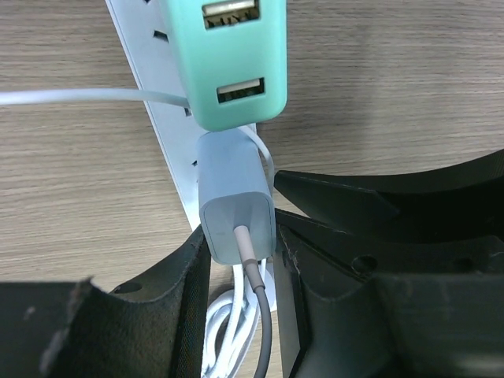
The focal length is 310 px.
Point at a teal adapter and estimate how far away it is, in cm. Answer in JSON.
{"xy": [228, 43], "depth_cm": 8.4}
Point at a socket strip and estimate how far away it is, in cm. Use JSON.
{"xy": [137, 19], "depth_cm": 14.2}
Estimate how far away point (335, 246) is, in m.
0.117
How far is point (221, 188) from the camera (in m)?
0.112
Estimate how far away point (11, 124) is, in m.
0.165
